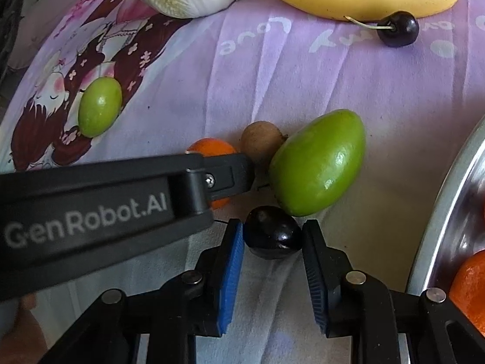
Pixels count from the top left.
Q1. if the fingers only open to 70 millimetres, is the green fruit located at (317, 164) narrow enough for them?
A1. yes

Q2. what's the camera-frame offset from the dark cherry located at (270, 233) to the green fruit located at (317, 164) (left/right, up/down, forward/back)?
A2. right: 19 millimetres, then up: 30 millimetres, then back: 3 millimetres

